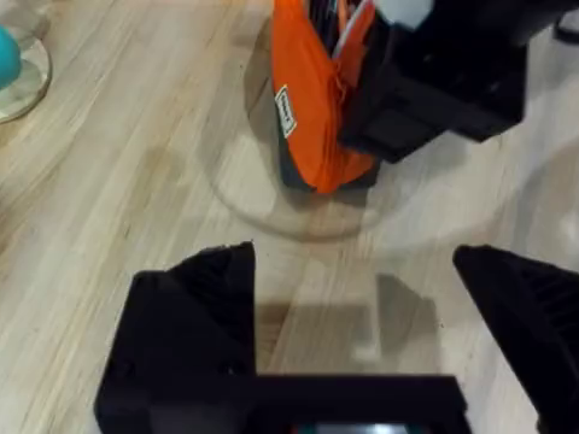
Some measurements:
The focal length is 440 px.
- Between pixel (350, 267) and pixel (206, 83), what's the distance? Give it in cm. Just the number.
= 20.7
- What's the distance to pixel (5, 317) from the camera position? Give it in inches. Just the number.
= 12.9
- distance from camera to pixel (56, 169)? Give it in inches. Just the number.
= 14.4
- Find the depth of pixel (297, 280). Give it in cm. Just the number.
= 34.9
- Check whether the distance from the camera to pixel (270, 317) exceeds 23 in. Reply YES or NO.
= NO
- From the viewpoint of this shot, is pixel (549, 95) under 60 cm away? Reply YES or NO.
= YES
